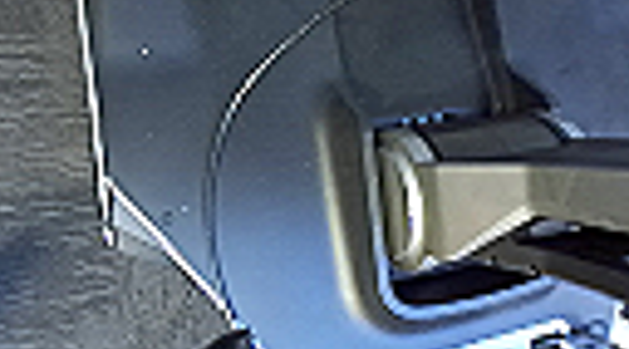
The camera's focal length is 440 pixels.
Q: Depth reading at the spot at pixel (x=405, y=41)?
[a] 32 cm [b] 49 cm [c] 21 cm [d] 75 cm
A: [b] 49 cm
Q: If you stretched a string from the spot at pixel (x=341, y=262) straight to the spot at pixel (x=179, y=120), how long would it be?
[a] 36 cm [b] 11 cm [c] 20 cm
A: [c] 20 cm
Q: how far between the spot at pixel (x=203, y=154) and the spot at pixel (x=538, y=17)
[a] 88 cm [b] 40 cm
A: [b] 40 cm
